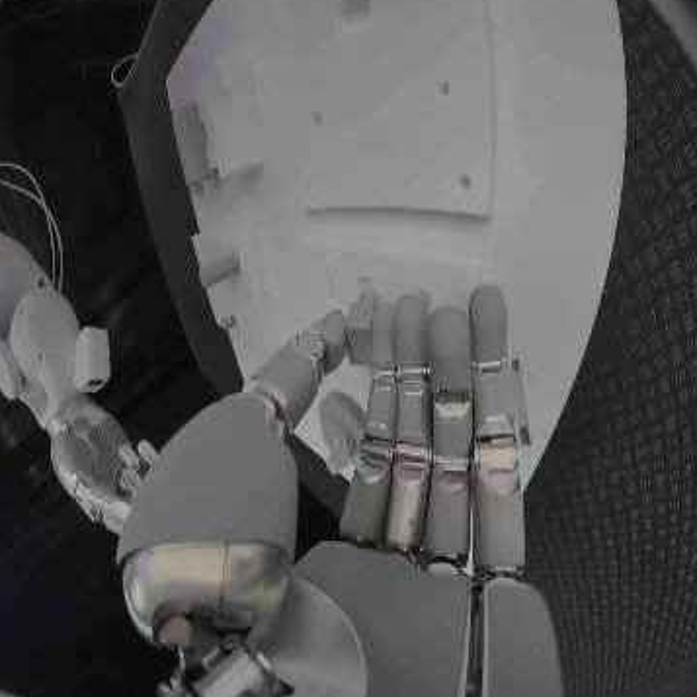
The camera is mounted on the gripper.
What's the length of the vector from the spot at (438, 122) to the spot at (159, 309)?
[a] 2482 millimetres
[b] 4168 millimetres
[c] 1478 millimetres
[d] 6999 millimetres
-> c
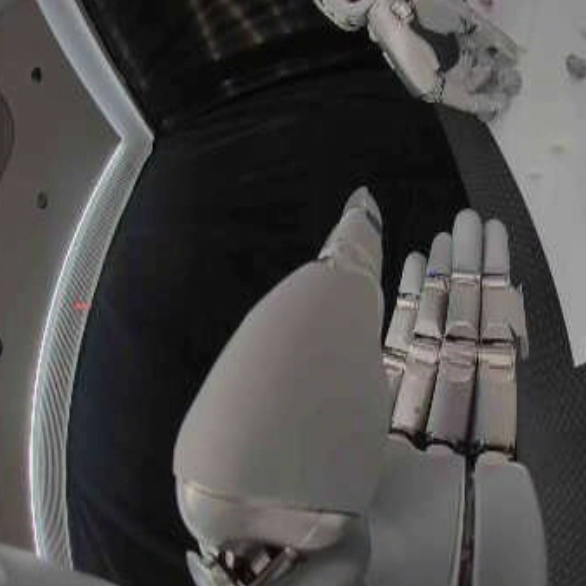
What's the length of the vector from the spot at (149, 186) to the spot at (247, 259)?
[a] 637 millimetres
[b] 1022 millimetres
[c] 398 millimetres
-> b
